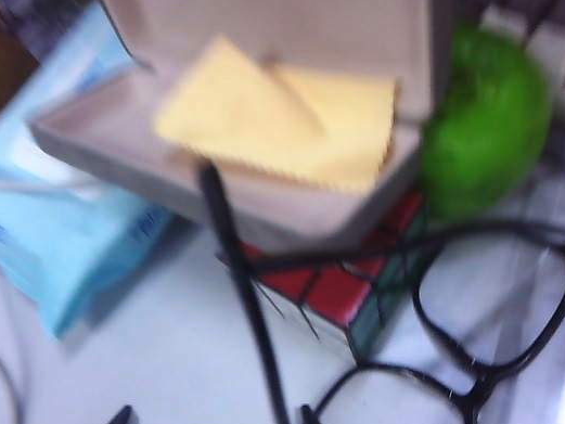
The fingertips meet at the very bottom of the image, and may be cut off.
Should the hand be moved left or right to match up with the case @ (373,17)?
Right
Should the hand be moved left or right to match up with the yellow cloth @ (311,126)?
Right
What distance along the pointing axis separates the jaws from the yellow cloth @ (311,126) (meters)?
0.104 m
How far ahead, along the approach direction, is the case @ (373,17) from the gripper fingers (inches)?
4.0 in
